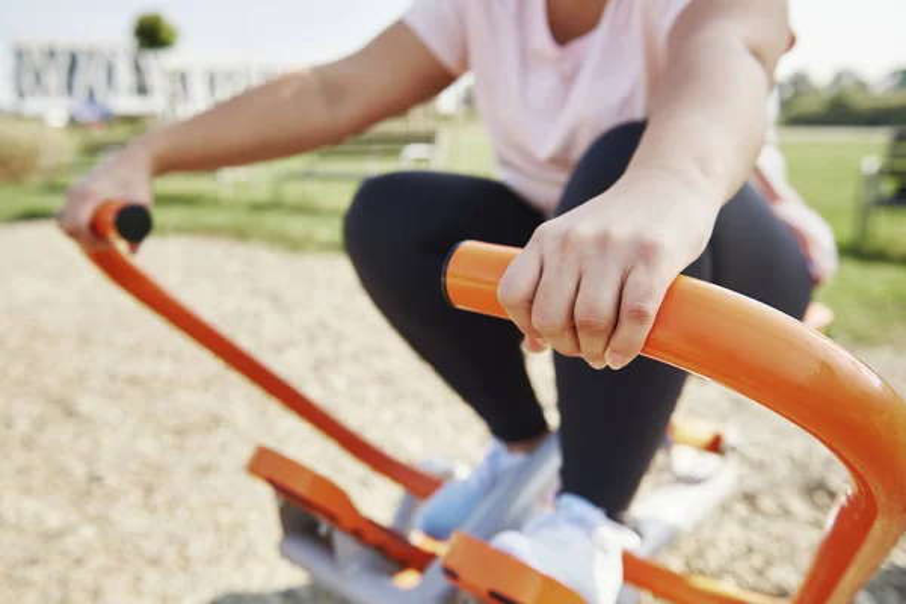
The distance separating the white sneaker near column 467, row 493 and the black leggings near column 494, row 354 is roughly 0.19m.
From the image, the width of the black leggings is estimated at 0.39m.
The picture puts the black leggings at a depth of 1.58m.
